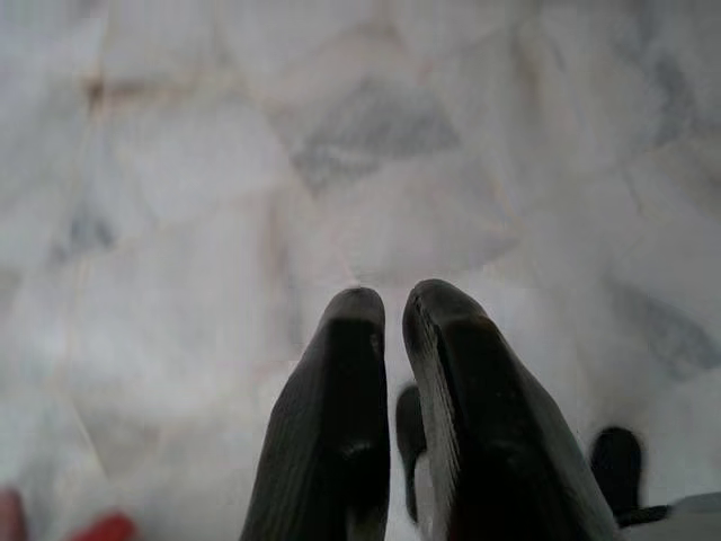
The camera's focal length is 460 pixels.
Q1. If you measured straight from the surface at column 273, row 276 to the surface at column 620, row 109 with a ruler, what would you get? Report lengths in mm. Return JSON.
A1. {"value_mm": 656}

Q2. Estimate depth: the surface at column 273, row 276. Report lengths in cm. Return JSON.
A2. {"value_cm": 69.3}

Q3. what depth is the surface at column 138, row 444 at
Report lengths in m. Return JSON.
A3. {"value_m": 0.668}

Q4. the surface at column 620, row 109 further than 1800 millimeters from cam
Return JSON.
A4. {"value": false}

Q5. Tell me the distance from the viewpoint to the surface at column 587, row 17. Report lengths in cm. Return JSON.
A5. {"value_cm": 81.1}

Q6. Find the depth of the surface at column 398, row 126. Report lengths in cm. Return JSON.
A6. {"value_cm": 73.0}

